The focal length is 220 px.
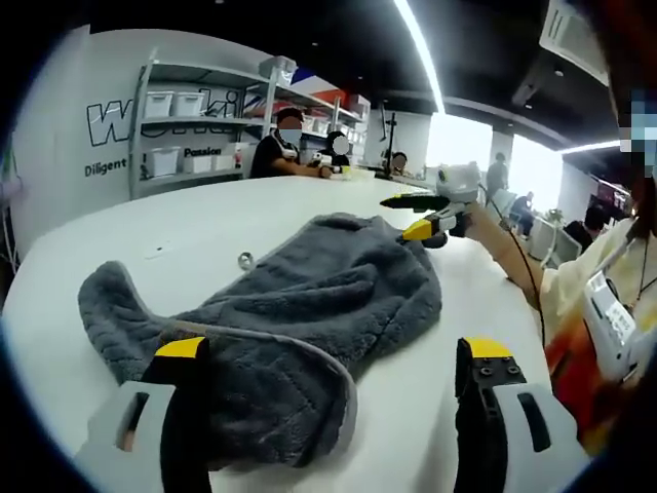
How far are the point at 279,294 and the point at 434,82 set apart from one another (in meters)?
4.148

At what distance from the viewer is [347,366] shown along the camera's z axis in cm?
13.6

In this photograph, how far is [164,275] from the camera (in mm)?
235

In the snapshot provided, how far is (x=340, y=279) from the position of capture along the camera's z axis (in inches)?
9.71

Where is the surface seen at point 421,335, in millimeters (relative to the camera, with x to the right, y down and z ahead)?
(95, 95, 206)

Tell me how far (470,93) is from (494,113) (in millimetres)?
1032

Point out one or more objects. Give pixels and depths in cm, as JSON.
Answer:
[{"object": "crumpled grey towel", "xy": [288, 308], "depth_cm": 18.3}, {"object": "white table", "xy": [205, 221], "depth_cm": 43.8}]

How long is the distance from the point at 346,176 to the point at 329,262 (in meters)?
1.237

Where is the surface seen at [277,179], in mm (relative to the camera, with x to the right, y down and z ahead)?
(-304, -374, 1147)

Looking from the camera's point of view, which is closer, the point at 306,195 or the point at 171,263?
the point at 171,263

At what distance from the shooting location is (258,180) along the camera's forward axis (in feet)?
3.480

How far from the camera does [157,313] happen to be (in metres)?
0.172

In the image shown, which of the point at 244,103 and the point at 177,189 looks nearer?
the point at 177,189

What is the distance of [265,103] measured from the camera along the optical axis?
8.584 feet

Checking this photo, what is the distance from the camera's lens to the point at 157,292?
20.2cm

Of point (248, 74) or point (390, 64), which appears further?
point (390, 64)

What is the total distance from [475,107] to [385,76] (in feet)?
7.680

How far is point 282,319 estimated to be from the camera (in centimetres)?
17.5
